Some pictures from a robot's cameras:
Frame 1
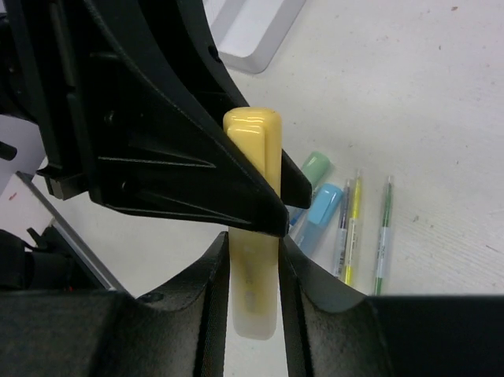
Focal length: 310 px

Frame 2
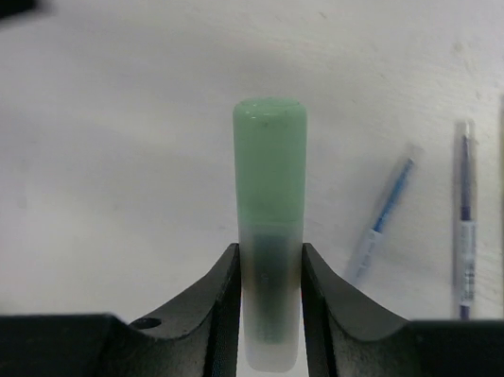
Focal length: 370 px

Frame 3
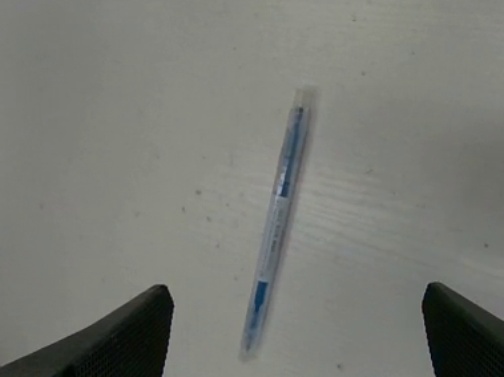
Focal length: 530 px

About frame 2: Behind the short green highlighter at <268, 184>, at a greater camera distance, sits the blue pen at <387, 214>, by 9 centimetres.
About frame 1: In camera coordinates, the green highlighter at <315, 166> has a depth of 34 centimetres.
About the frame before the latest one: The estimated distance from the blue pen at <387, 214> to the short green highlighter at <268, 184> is 11 centimetres.
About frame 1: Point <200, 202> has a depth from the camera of 13 centimetres.
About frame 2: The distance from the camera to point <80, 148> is 29 centimetres.
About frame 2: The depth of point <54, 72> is 29 centimetres.
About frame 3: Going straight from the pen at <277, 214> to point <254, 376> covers 10 centimetres.
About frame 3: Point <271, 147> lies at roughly 27 centimetres from the camera.
